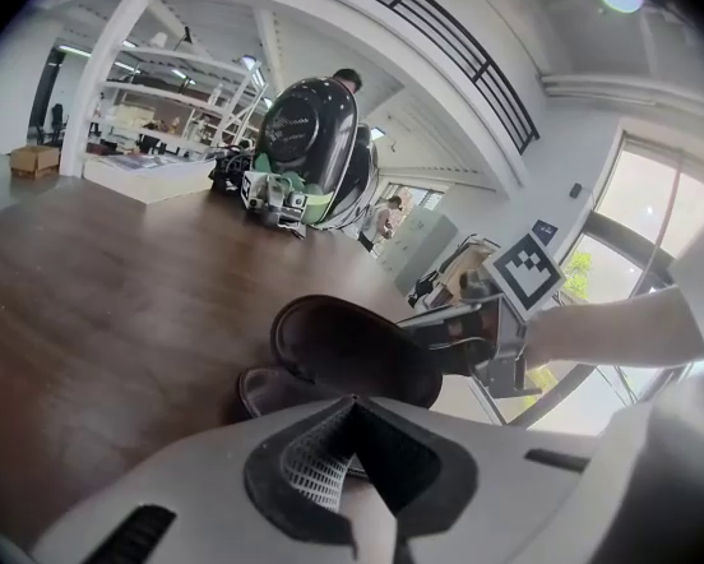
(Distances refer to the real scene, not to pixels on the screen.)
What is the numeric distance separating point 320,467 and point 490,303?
0.180m

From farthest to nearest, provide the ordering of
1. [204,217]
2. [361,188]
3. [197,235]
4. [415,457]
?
[361,188] > [204,217] > [197,235] > [415,457]

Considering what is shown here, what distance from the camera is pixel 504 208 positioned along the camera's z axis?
2.280 metres

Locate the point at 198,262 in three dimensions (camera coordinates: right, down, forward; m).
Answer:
(-0.183, -0.027, 0.195)

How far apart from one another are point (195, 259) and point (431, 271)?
313.4 centimetres

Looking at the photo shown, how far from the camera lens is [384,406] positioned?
0.089 m

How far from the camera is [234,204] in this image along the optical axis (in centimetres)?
42.3

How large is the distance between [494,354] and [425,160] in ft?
14.940

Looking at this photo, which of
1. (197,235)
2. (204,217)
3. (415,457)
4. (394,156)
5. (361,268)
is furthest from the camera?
(394,156)

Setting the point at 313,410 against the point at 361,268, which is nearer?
the point at 313,410

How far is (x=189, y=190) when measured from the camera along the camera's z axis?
13.02 inches

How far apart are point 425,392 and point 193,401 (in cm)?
18.5

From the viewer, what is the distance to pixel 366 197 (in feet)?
2.389

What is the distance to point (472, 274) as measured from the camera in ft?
0.677

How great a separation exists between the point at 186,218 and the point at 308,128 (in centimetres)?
35.0

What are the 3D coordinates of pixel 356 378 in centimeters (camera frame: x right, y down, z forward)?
(0.4, 8.6, 15.9)

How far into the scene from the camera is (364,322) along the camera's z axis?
0.171m

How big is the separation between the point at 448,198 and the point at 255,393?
4069 millimetres

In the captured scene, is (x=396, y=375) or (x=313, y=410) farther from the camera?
(x=396, y=375)

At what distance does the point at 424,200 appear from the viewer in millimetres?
4156

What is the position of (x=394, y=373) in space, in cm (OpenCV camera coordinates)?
(4.1, 8.6, 16.8)

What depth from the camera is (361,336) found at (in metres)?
0.171

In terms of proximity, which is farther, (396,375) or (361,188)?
(361,188)
